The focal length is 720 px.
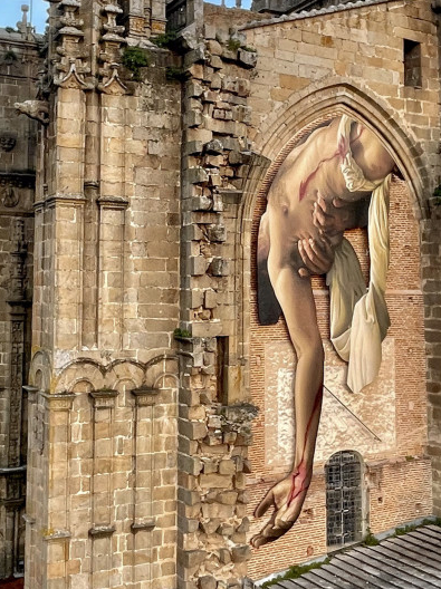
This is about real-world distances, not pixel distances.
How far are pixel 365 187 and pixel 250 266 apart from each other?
3.30m

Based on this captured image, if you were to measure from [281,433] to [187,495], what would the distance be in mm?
2483

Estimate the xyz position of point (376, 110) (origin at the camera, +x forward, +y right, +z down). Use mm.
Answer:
(14938, 3243, -3832)

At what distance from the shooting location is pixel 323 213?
14.1m

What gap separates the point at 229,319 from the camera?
12.5 meters

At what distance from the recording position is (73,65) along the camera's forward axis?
1111 centimetres

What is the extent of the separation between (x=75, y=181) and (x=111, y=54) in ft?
7.36

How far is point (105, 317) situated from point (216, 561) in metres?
4.42

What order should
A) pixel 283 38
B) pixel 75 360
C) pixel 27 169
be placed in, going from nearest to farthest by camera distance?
pixel 75 360, pixel 283 38, pixel 27 169

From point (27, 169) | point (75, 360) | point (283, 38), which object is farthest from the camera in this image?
point (27, 169)

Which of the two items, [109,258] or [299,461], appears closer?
[109,258]

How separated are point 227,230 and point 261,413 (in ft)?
11.3

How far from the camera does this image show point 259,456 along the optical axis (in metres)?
13.5

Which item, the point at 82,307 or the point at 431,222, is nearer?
the point at 82,307

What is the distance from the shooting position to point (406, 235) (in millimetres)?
15648

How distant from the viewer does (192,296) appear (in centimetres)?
1192

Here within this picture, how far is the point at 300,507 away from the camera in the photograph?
1407cm

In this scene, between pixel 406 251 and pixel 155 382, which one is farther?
pixel 406 251

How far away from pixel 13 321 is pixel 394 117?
10.4 meters

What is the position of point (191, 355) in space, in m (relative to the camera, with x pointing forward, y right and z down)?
(11.93, -0.49, 0.98)

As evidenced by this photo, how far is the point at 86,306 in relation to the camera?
1140 cm

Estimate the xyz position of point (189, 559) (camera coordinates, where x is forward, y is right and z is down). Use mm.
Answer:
(12107, -531, 4243)

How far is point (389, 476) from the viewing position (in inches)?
603
